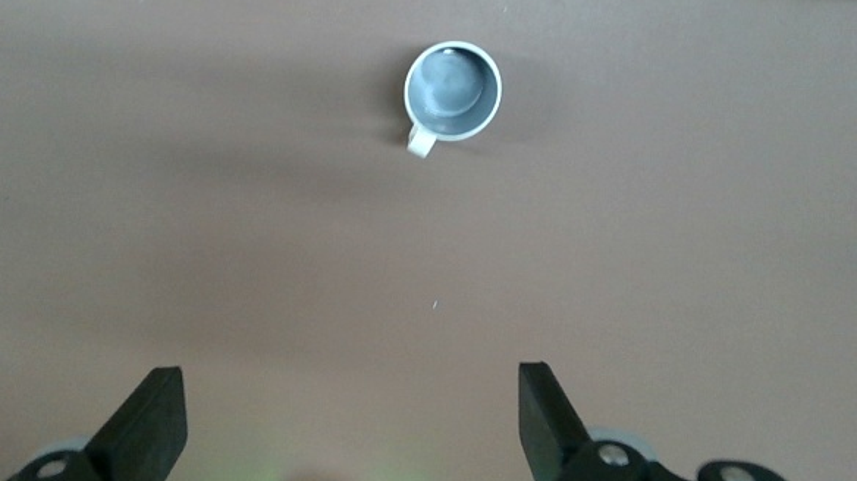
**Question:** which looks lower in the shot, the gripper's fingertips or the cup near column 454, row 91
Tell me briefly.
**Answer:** In the shot, the gripper's fingertips appear lower than the cup near column 454, row 91.

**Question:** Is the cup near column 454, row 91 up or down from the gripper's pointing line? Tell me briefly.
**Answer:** Go up.

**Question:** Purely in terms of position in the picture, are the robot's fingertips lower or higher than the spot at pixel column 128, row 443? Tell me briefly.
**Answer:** The robot's fingertips are higher in the picture.

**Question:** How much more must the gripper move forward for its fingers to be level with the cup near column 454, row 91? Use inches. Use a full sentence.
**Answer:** Along the tool axis, the cup near column 454, row 91 sits beyond the tool tip by 16.5in.

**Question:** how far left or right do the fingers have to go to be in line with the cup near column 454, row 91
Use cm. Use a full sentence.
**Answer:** The side offset from the fingertips to the cup near column 454, row 91 works out to 7.8cm right.

